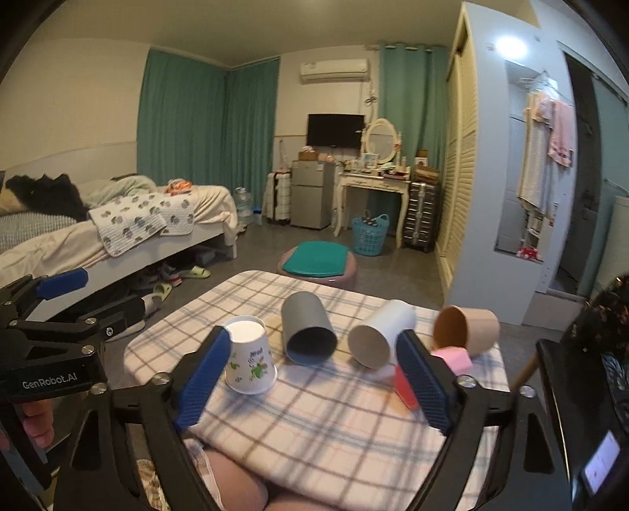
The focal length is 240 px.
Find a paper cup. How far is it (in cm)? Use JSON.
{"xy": [372, 339], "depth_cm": 30.4}
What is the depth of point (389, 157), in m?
2.484
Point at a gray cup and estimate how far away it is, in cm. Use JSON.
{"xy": [309, 337], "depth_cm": 35.9}
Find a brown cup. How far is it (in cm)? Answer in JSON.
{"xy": [470, 329], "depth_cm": 27.9}
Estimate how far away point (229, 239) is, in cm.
181.9
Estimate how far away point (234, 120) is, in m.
3.206
